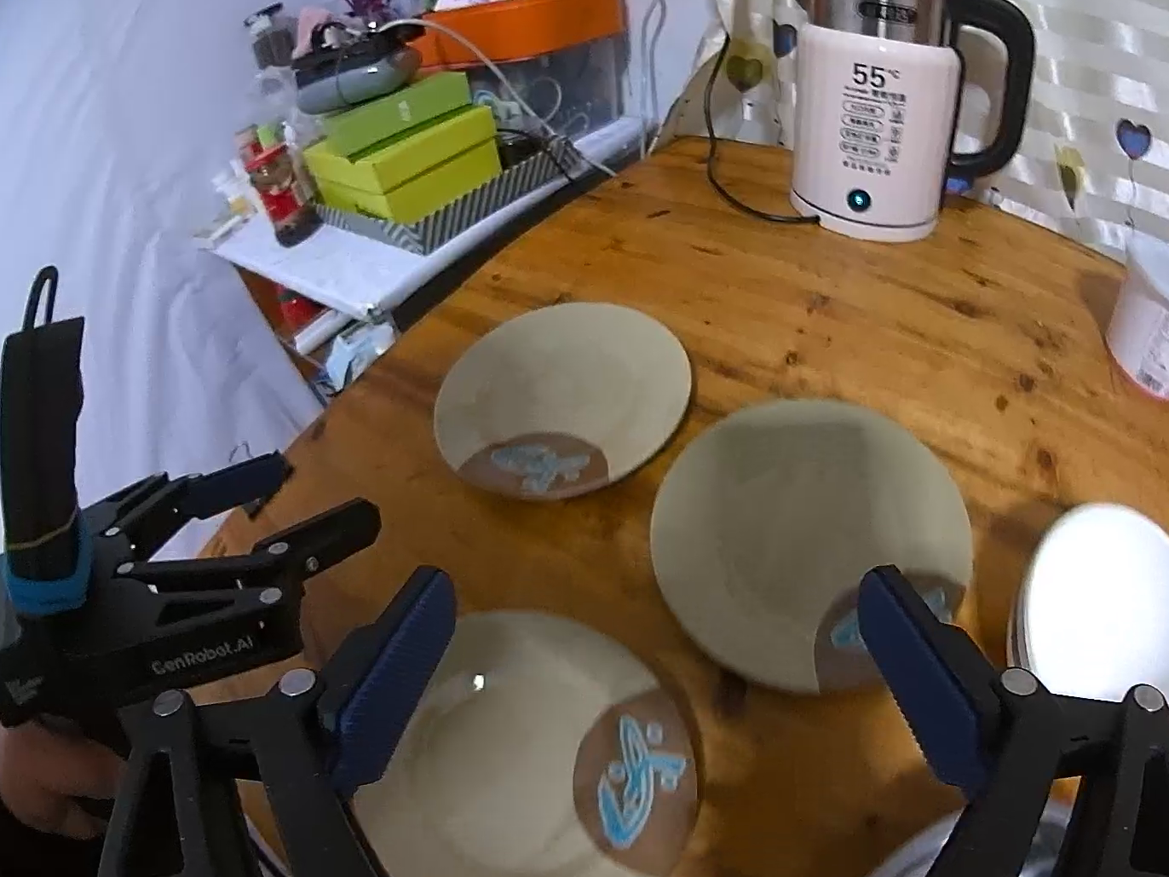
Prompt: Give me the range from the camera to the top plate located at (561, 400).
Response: Approximately 300 millimeters

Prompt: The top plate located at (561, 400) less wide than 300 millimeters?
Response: Yes

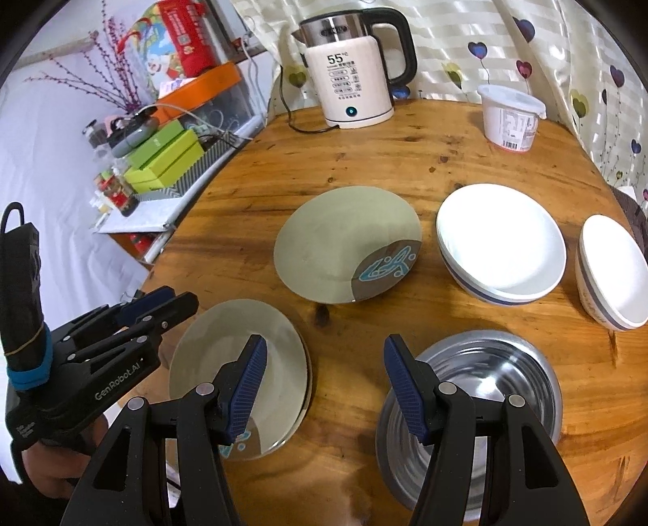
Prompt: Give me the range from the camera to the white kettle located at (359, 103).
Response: Approximately 367 millimeters

